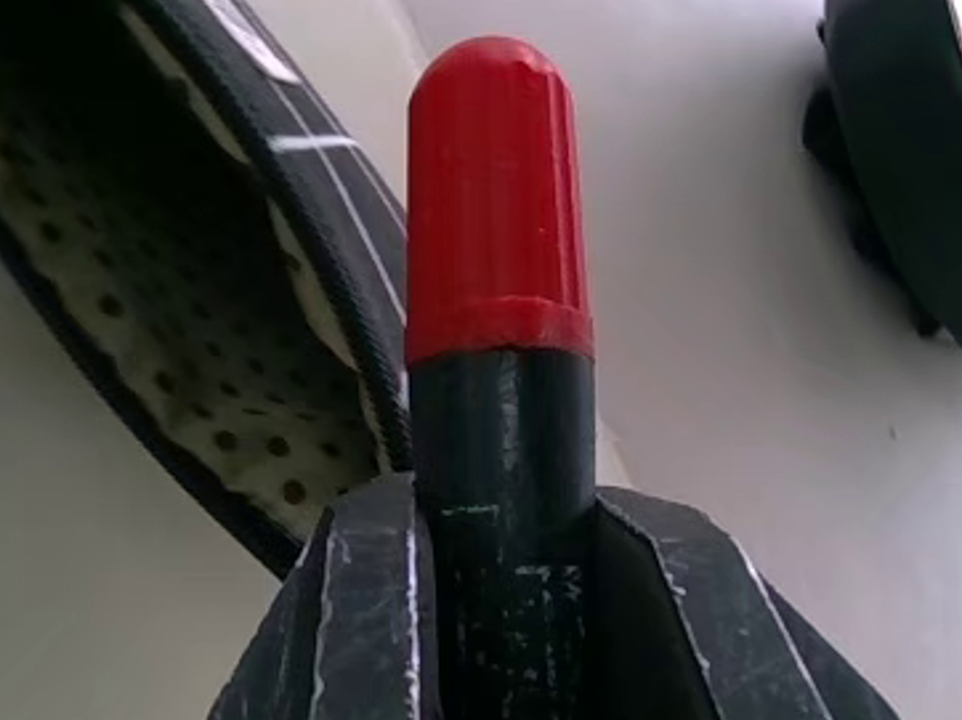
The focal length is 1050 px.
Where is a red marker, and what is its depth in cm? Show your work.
Position in the image: (500, 325)
Endpoints: (433, 535), (587, 529)
Span in pixels = √((587 - 433)² + (535 - 529)²) = 154 px
Physical span ≈ 1.3 cm
Depth = focal length × physical span / span in pixels = 1050 × 1.3 / 154 = 8.9 cm
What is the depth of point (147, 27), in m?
0.14
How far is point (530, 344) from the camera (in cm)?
9.1
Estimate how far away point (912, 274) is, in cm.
37.6
